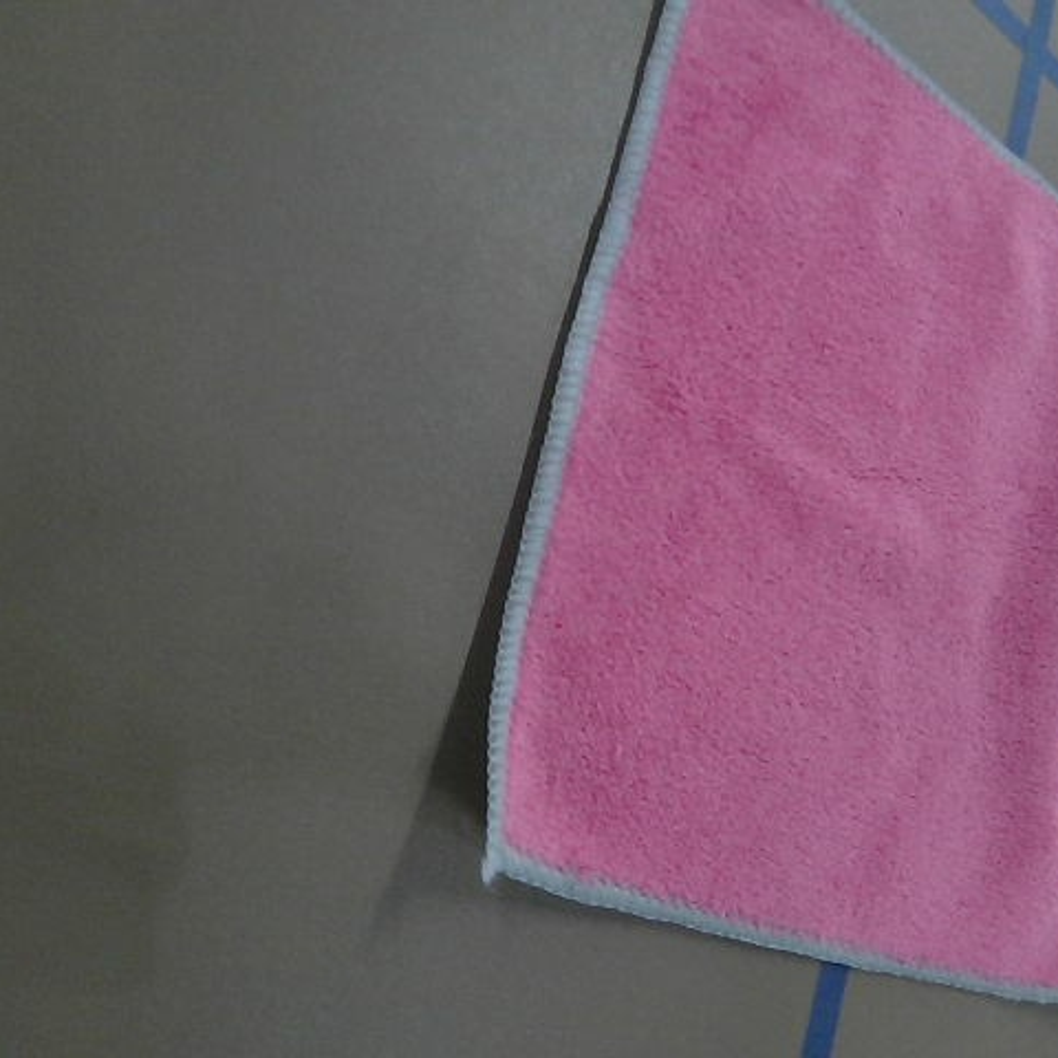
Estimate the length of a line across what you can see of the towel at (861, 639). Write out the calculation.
Physical size ≈ 24.3 cm
Opposite edges: (815, 954), (941, 95)
Apparent size = sqrt((941 - 815)^2 + (954 - 95)^2) = 868 px
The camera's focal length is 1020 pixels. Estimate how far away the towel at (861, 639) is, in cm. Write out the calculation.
Distance = focal length * physical size / apparent size = 1020 * 24.3 / 868 = 28.6 cm
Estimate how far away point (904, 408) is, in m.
0.280
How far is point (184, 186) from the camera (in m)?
0.187
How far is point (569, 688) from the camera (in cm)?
21.9
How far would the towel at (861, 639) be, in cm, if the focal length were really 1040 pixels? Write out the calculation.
Distance = focal length * physical size / apparent size = 1040 * 24.3 / 868 = 29.1 cm
